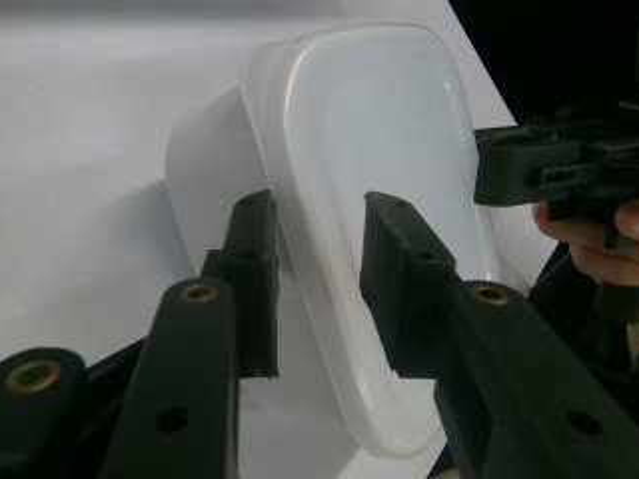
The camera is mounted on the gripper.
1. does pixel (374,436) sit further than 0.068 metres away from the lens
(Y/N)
Y
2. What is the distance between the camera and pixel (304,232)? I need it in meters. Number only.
0.111
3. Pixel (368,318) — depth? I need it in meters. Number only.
0.123
